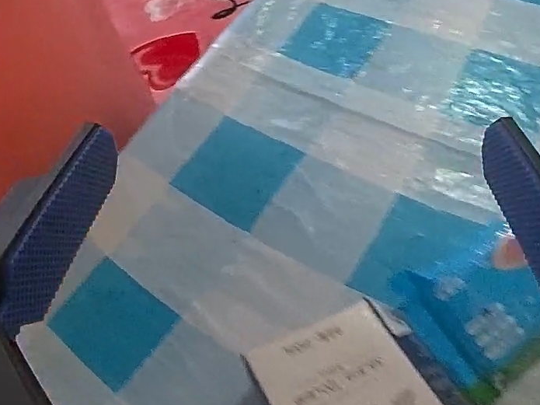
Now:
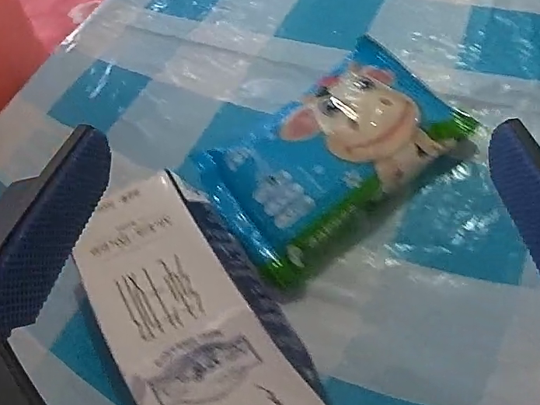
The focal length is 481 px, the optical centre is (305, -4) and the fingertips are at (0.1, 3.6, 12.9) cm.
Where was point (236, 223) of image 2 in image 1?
[441, 352]
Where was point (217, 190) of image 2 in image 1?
[420, 318]
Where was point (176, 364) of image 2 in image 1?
out of view
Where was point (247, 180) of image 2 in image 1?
[459, 312]
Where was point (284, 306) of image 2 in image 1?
out of view
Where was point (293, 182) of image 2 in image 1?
[506, 313]
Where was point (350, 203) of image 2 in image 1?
out of view
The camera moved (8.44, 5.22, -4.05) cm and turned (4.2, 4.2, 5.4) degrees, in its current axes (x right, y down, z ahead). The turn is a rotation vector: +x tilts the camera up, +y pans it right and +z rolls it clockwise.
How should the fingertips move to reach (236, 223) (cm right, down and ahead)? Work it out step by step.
Same point in image 1: (441, 352)
Lens distortion: too large to triangulate
Depth ≈ 17.8 cm
Right of the camera ≈ -2.8 cm
Down from the camera ≈ 9.2 cm
Offset = (right, down, depth) - fingertips = (-2.8, 9.2, 17.8) - (0.1, 3.6, 12.9) = (-2.9, 5.6, 4.9) cm
If I closed now, would that point be between the fingertips? no
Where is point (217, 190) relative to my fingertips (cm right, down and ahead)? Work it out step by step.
Same point in image 1: (420, 318)
Lens distortion: too large to triangulate
Depth ≈ 19.1 cm
Right of the camera ≈ -3.8 cm
Down from the camera ≈ 8.3 cm
Offset = (right, down, depth) - fingertips = (-3.8, 8.3, 19.1) - (0.1, 3.6, 12.9) = (-3.9, 4.7, 6.2) cm
If I closed now, would that point be between the fingertips? no
